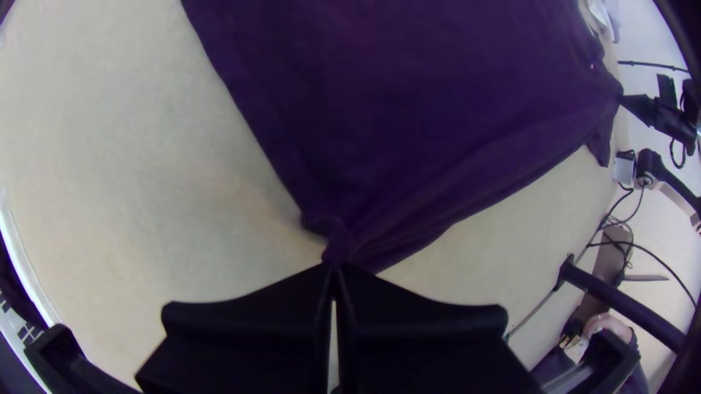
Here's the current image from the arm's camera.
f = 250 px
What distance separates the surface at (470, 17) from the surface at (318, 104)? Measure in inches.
5.9

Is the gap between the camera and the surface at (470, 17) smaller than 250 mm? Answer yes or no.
yes

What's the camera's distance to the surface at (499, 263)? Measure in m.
0.196

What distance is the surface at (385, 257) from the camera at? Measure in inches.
6.1

